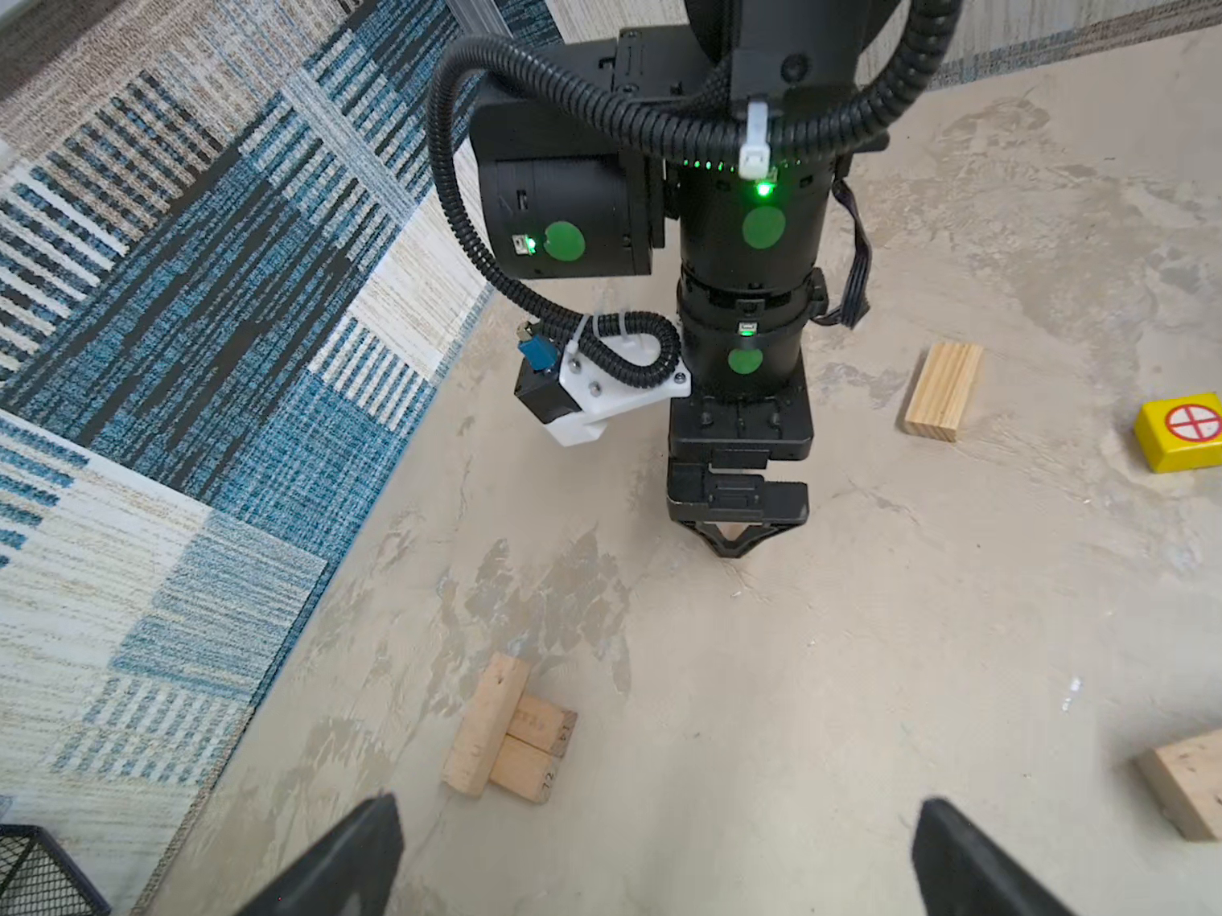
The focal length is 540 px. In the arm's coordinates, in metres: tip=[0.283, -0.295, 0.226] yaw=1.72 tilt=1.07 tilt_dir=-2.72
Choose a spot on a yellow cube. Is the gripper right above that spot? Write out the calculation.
Yellow cube: at (1188, 437)
Going straight down, the gripper lands at: (850, 796)
Gap right in the picture ≈ 0.183 m
Gap up in the picture ≈ 0.136 m
Picture right, in the arm's axes = (cos(yaw), sin(yaw)) = (cos(1.72), sin(1.72)) = (-0.149, 0.989)
Picture up, in the arm's axes = (-sin(yaw), cos(yaw)) = (-0.989, -0.149)
Move = gap right × picture right + gap up × picture up = 0.183 × (-0.149, 0.989) + 0.136 × (-0.989, -0.149) = (-0.162, 0.161) m
Target = tip + move = (0.283, -0.295) + (-0.162, 0.161) = (0.121, -0.134) m
Distance to move = √((-0.162)² + 0.161²) = 0.228 m
Lined up (within 0.02 m)? 0.228 ≥ 0.02, so no
